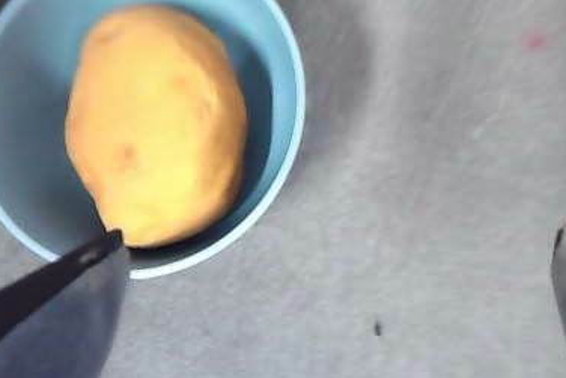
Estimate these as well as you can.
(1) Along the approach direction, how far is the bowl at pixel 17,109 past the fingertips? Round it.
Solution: 13 cm
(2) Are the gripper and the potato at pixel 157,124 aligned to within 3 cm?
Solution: No
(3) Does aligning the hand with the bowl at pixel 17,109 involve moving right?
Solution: No
